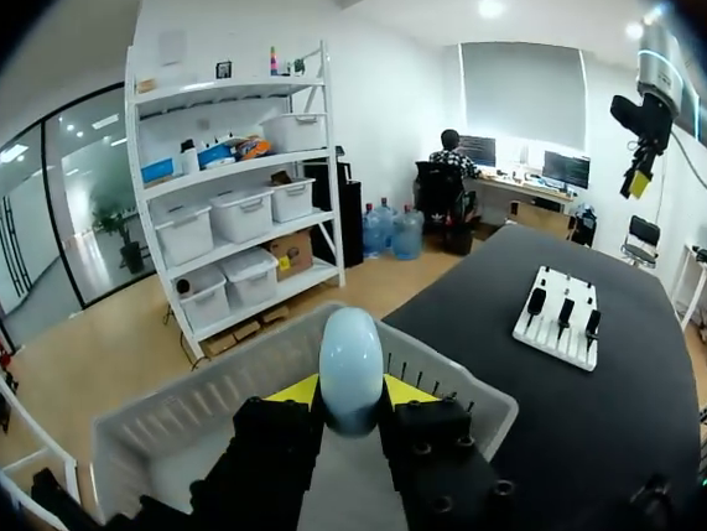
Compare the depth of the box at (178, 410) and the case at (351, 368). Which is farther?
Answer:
The box.
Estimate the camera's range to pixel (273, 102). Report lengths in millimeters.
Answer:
Around 1564 mm.
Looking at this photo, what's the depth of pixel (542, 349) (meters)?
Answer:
Around 0.301 m.
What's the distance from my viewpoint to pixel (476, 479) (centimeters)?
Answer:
Around 4.6 cm.
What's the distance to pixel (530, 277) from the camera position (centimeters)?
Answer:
Around 49.1 cm.
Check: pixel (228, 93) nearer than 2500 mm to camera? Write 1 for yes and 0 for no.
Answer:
1
